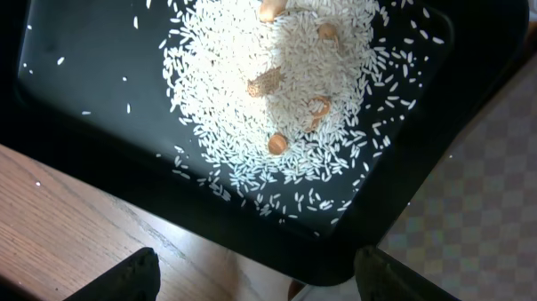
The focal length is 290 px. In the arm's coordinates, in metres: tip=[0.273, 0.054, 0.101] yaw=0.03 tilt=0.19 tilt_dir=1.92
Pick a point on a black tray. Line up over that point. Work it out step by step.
Black tray: at (111, 161)
Going straight down, the gripper lands at: (263, 167)
Error right in the picture ≈ -0.104 m
Error up in the picture ≈ 0.004 m
Picture right, in the arm's axes = (cos(yaw), sin(yaw)) = (cos(0.03), sin(0.03)) = (1.000, 0.030)
Picture up, in the arm's axes = (-sin(yaw), cos(yaw)) = (-0.030, 1.000)
Move = error right × picture right + error up × picture up = -0.104 × (1.000, 0.030) + 0.004 × (-0.030, 1.000) = (-0.104, 0.001) m
Goal = tip + move = (0.273, 0.054) + (-0.104, 0.001) = (0.169, 0.055) m
Distance to move = √((-0.104)² + 0.001²) = 0.104 m
Lined up before the move (within 0.02 m)? 0.104 ≥ 0.02, so no
